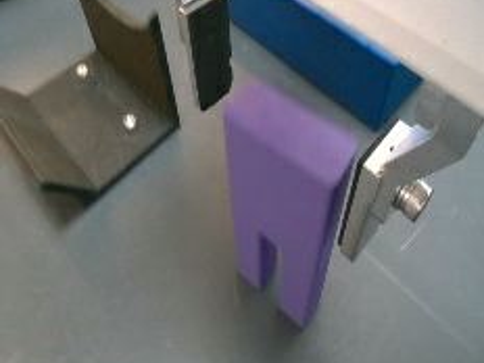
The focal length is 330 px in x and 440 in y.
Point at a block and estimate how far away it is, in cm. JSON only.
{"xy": [291, 165], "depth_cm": 12.2}
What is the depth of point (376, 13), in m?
0.073
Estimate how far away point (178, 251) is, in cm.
21.9
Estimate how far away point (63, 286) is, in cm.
20.8
